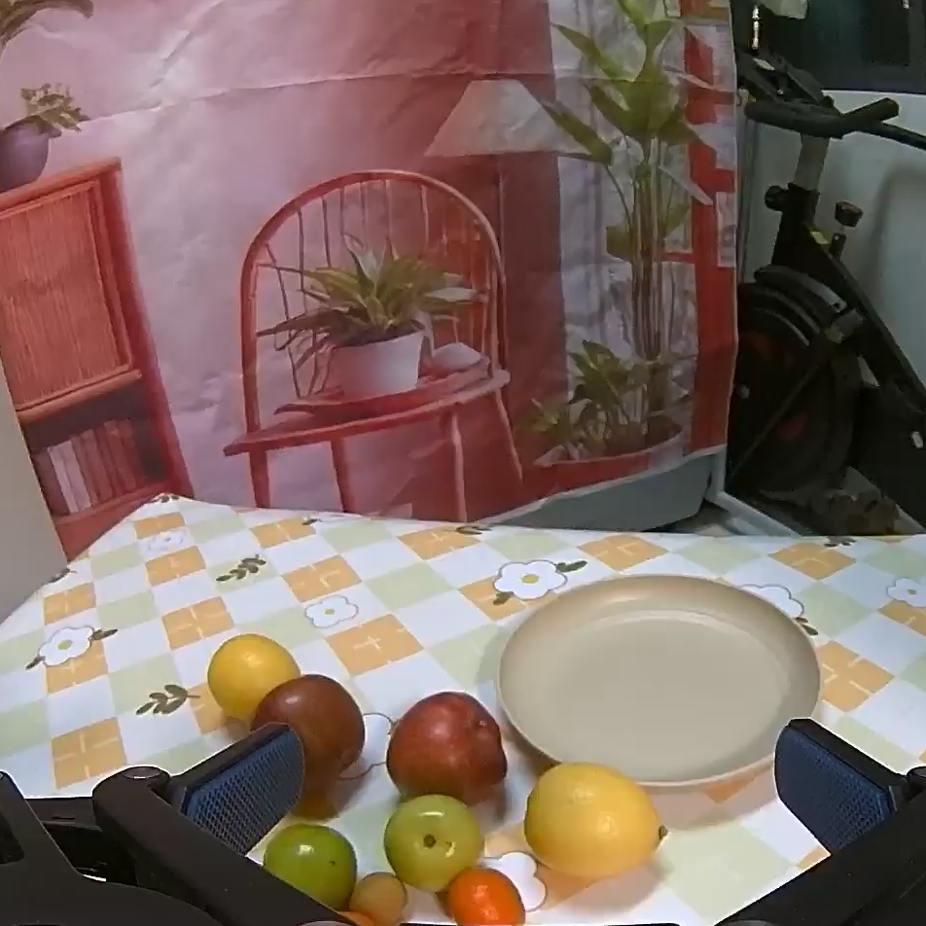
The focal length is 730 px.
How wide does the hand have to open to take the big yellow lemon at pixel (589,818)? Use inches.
2.5 inches
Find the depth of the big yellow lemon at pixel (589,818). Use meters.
0.308 meters
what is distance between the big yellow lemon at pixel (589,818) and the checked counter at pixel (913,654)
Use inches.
11.1 inches
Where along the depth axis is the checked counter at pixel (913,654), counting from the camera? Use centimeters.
45.4 centimeters
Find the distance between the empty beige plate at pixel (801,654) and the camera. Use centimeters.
43.5 centimeters
